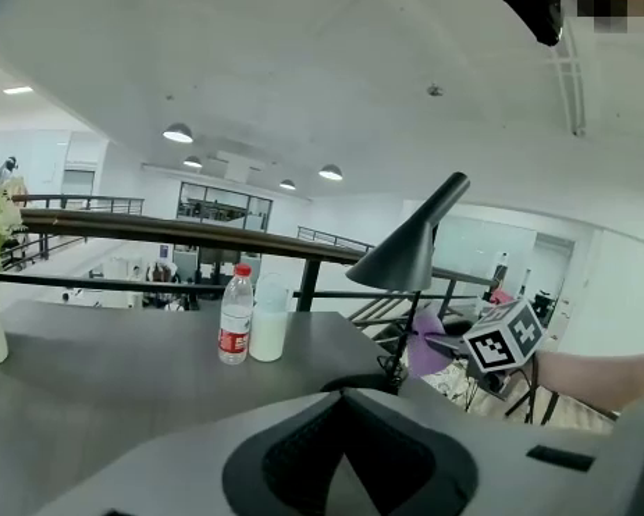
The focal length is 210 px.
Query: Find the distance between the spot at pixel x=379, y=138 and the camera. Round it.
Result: 4.1 metres
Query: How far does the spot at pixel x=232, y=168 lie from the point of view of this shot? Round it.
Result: 5.6 metres
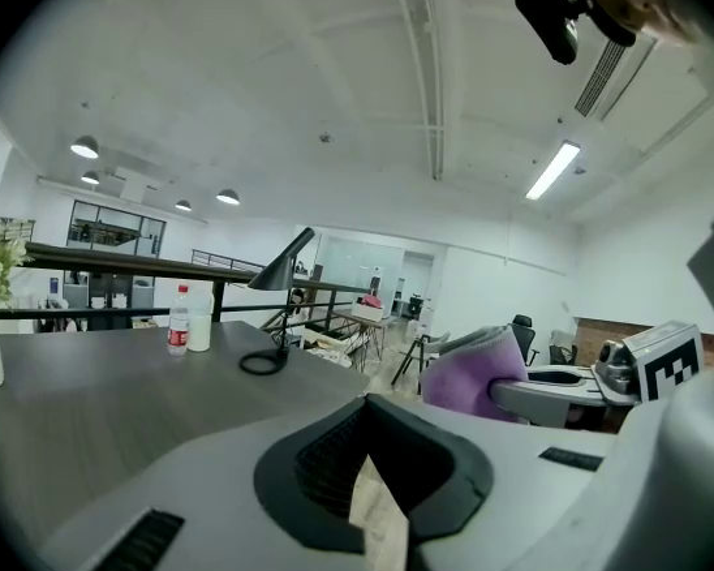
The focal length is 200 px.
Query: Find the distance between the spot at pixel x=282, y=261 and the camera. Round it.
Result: 0.6 metres
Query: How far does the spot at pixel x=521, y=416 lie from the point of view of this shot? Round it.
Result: 0.1 metres
